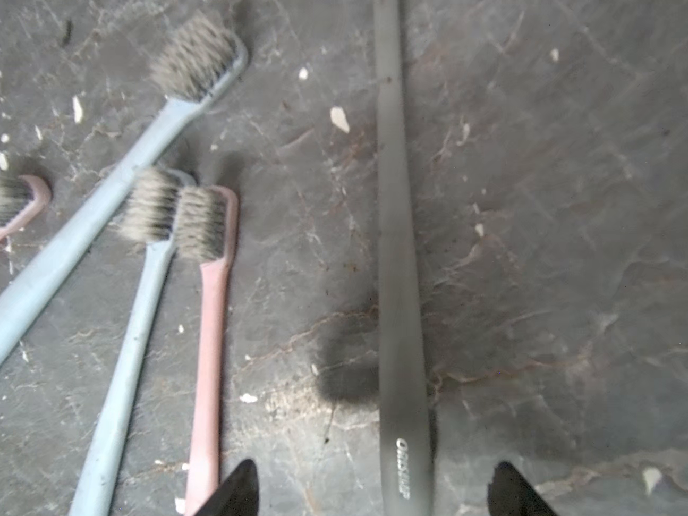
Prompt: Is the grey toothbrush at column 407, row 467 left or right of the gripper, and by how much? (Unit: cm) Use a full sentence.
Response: For the fingers to line up with the grey toothbrush at column 407, row 467, the hand should shift 0.8 cm right.

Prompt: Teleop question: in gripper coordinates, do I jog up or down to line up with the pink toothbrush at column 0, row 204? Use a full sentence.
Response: For pointing at the pink toothbrush at column 0, row 204, the required vertical shift in the gripper's own frame is up.

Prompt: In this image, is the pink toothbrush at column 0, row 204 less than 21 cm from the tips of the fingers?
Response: yes

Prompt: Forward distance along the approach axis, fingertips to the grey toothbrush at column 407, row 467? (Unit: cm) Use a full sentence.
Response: The approach-axis offset between the TCP and the grey toothbrush at column 407, row 467 is 1.4 cm.

